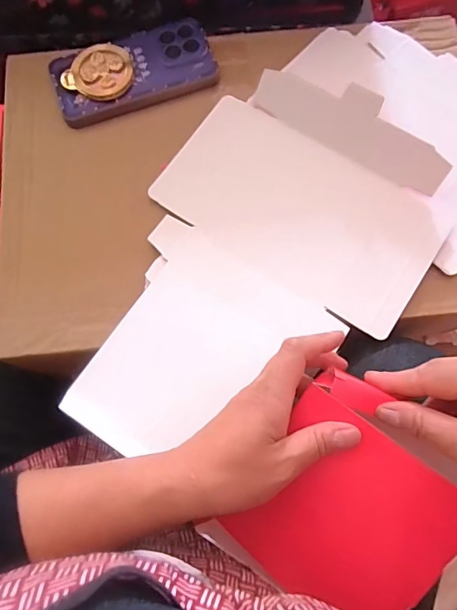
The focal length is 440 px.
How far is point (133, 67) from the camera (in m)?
0.41
